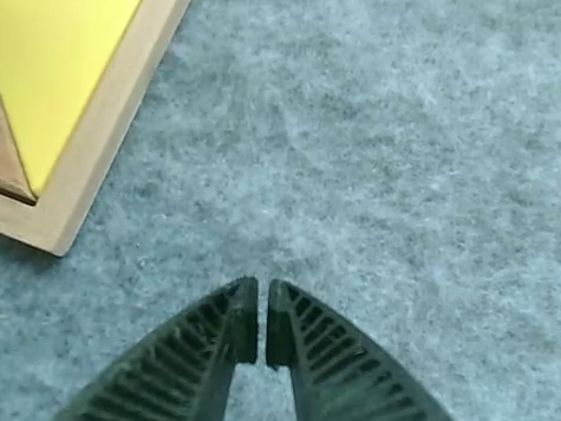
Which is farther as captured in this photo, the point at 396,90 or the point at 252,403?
the point at 396,90

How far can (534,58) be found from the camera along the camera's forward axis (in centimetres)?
15.8

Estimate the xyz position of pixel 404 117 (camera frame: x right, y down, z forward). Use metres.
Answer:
(0.036, -0.027, 0.154)

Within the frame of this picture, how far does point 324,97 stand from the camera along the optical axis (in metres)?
0.157

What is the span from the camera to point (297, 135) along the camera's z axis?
15.5 centimetres

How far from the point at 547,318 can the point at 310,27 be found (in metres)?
0.107

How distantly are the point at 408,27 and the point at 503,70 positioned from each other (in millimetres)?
31

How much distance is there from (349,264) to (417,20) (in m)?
0.079

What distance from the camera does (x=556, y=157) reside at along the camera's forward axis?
0.150 meters

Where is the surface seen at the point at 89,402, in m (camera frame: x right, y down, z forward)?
(-0.031, 0.031, 0.087)

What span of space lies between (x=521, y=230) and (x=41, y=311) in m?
0.132

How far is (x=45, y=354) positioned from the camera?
0.467 feet

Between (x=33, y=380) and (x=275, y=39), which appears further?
(x=275, y=39)

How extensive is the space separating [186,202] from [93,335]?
4.2 cm

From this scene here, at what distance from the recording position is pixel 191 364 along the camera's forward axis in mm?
97

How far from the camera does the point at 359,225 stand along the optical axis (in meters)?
0.149

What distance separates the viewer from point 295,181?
0.499 feet

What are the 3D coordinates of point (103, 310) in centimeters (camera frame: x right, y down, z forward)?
(-4.7, 2.7, 14.5)

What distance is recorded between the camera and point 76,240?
14.9cm

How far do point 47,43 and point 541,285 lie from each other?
0.153 m
